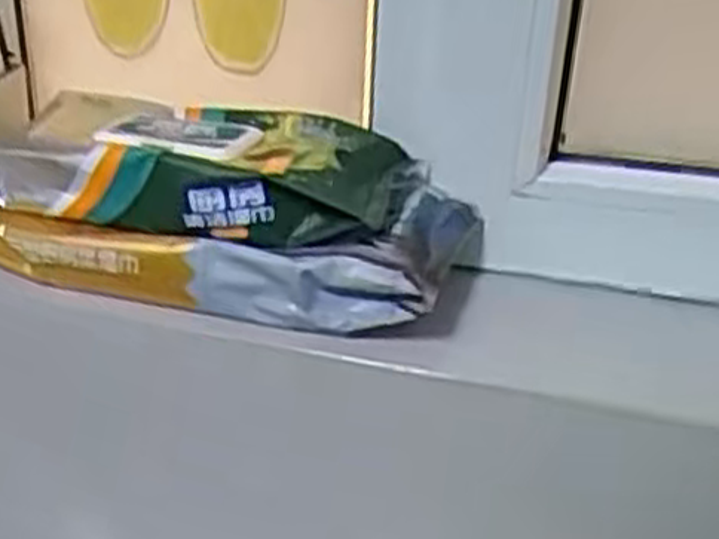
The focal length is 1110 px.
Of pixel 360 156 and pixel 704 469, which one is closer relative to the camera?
pixel 704 469

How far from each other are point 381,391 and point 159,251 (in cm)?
15.2

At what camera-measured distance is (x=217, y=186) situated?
0.634 metres

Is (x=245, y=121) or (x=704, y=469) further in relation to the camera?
(x=245, y=121)

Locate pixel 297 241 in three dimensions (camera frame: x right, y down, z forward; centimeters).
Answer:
(-3.7, -1.6, 65.4)

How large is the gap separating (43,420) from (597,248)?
0.386 meters

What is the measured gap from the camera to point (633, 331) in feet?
2.359

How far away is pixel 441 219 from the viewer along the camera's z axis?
698 mm

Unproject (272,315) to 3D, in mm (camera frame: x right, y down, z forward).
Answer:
(-51, 27, 650)

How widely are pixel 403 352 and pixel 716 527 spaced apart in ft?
0.625

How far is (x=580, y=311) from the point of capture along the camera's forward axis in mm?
722

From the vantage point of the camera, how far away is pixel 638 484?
2.033ft

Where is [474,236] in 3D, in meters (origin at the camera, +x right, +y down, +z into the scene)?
(0.070, -0.019, 0.710)

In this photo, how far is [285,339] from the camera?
654 millimetres

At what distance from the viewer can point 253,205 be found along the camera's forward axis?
0.640 meters

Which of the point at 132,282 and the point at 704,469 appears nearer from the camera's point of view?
the point at 704,469

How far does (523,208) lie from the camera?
70.7cm

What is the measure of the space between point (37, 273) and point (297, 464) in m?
0.206

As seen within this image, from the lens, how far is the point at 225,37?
790mm

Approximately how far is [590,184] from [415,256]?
127mm
